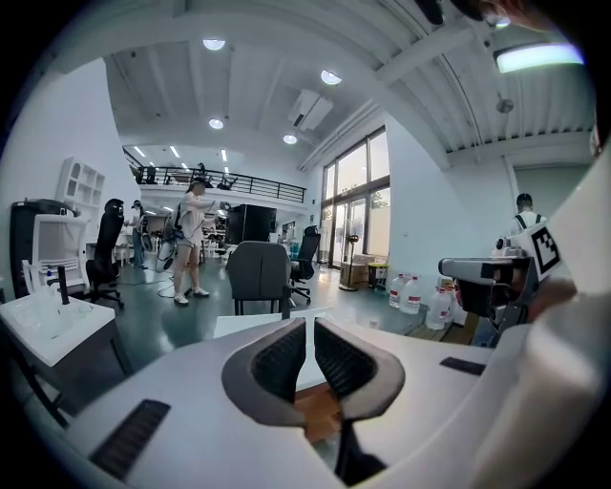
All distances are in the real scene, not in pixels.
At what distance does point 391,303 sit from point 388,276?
3.043 ft

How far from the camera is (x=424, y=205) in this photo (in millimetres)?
2208

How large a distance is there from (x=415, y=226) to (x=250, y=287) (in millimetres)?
2923

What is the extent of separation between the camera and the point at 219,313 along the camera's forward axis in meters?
1.440

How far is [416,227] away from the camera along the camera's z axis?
2347mm

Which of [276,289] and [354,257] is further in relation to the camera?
[354,257]

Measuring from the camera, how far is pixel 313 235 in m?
2.231

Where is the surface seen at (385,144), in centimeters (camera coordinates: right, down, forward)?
(217.0, -286.2, 324.6)

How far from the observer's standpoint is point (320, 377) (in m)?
0.333

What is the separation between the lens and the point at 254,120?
4.506 meters

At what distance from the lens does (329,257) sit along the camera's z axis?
17.144 ft

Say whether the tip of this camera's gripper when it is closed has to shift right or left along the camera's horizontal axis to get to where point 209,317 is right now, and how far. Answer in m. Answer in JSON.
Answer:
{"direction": "left", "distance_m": 1.082}

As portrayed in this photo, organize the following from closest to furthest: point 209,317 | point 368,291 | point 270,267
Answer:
point 270,267
point 209,317
point 368,291

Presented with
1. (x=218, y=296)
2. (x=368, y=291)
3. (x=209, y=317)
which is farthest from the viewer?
(x=368, y=291)

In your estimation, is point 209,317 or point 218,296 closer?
point 209,317

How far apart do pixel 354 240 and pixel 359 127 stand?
12.225 feet

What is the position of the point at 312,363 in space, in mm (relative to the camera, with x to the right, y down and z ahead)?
(17, 381, 398)

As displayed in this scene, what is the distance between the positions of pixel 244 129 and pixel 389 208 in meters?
6.415

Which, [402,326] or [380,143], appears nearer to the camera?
[402,326]

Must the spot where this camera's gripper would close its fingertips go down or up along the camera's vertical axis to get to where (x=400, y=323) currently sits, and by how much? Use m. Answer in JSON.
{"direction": "down", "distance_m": 0.879}

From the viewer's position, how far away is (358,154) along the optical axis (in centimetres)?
422.7

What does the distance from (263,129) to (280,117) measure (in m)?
1.012

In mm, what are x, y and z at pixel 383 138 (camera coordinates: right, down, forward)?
(2188, -3151, 3297)

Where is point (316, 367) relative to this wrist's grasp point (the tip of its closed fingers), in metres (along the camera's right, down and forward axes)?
(0.021, 0.326, 0.269)

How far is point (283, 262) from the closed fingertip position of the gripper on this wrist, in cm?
87.0

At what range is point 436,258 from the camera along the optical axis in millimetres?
1984

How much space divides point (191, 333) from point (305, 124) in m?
6.199
